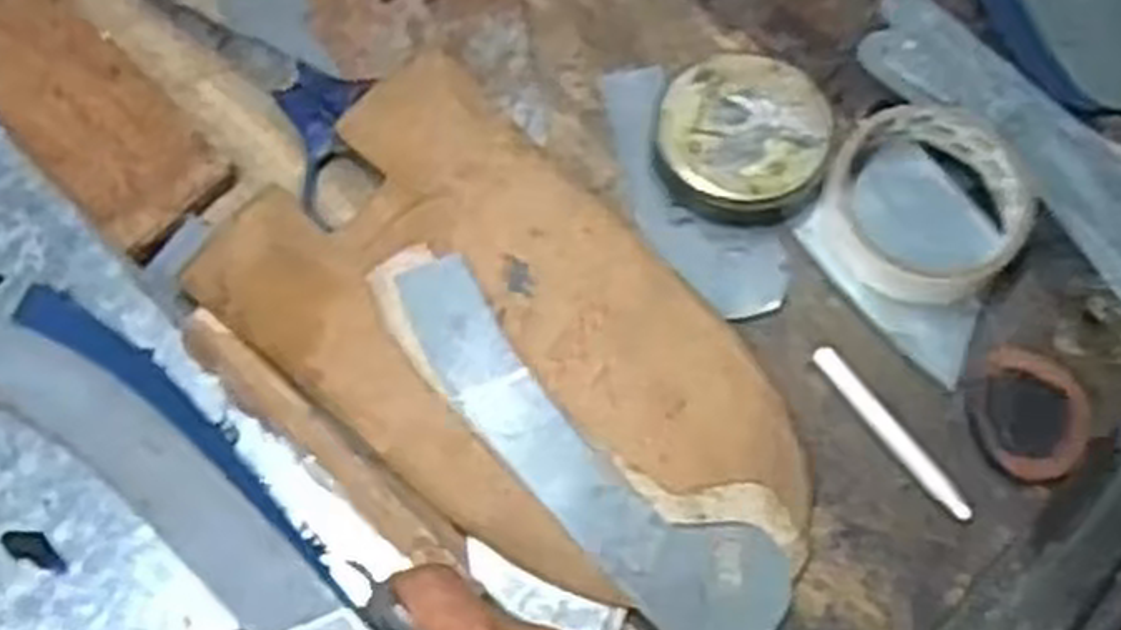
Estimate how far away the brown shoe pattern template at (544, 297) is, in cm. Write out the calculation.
Edge pixels: (341, 123), (805, 559)
Real span ~ 26.6 cm
Span in pixels = sqrt((805 - 341)**2 + (559 - 123)**2) = 637 px
Focal length ~ 1310 px
Depth = focal length * real span / span in pixels = 1310 * 26.6 / 637 = 54.7 cm
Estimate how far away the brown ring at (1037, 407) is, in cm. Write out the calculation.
Edge pixels: (1029, 348), (1030, 487)
Real span ~ 5.8 cm
Span in pixels = sqrt((1030 - 1029)**2 + (487 - 348)**2) = 139 px
Depth = focal length * real span / span in pixels = 1310 * 5.8 / 139 = 54.7 cm
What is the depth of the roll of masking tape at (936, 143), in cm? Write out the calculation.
Edge pixels: (820, 205), (1037, 205)
Real span ~ 9.4 cm
Span in pixels = 1037 - 820 = 217 px
Depth = focal length * real span / span in pixels = 1310 * 9.4 / 217 = 56.7 cm
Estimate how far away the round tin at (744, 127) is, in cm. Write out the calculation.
Edge pixels: (653, 137), (835, 137)
Real span ~ 8.0 cm
Span in pixels = 835 - 653 = 182 px
Depth = focal length * real span / span in pixels = 1310 * 8.0 / 182 = 57.6 cm
